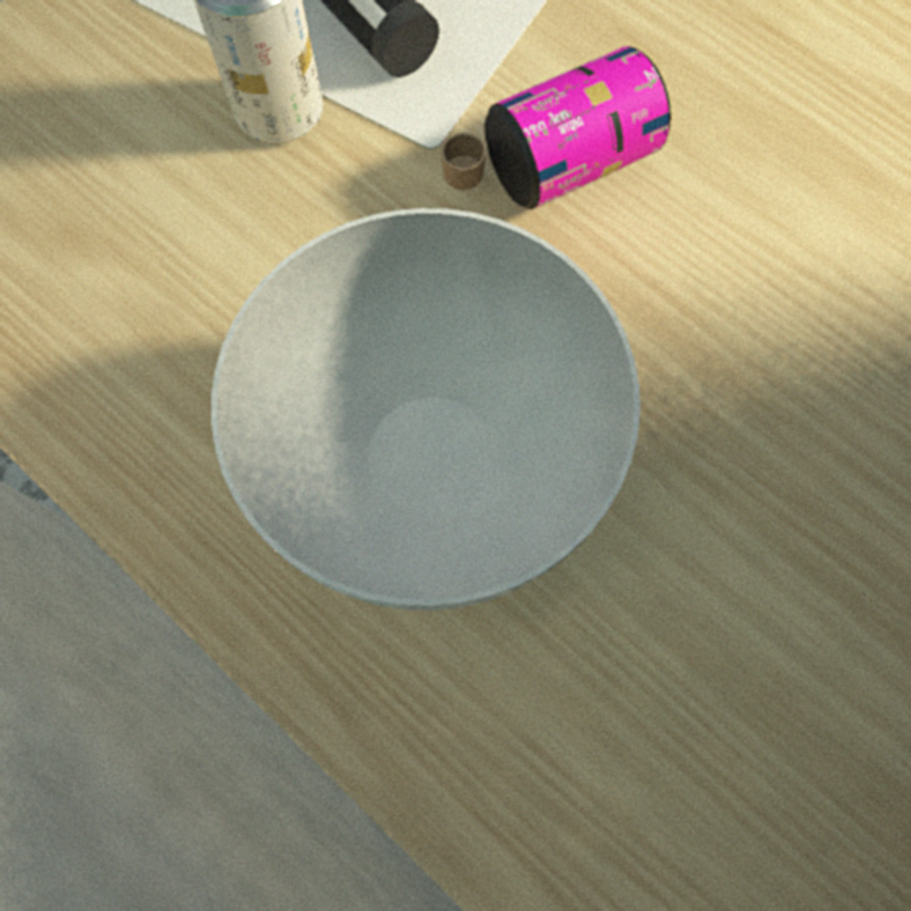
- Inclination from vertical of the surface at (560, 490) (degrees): 40
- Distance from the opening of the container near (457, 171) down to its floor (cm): 2.2
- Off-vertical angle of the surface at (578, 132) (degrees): 53
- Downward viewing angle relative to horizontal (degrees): 71
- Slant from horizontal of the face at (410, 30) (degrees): 89
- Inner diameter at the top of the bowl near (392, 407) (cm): 21.8
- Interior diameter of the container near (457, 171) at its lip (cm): 2.8
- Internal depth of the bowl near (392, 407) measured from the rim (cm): 10.9
